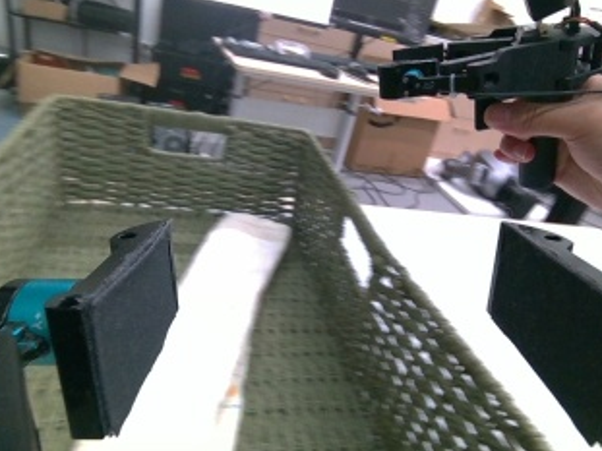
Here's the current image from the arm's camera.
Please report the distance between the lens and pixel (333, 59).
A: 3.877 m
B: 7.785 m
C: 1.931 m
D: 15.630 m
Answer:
C
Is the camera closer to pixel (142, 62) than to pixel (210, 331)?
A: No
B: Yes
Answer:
A
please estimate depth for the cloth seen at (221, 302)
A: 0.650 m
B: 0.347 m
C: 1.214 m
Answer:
B
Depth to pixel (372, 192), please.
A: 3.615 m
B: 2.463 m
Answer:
B
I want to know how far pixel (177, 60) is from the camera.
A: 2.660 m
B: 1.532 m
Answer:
A
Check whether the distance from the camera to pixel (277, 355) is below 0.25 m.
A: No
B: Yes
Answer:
A
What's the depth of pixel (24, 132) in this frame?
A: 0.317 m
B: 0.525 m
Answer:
A
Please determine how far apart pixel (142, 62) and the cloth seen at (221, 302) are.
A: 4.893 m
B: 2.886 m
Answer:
B
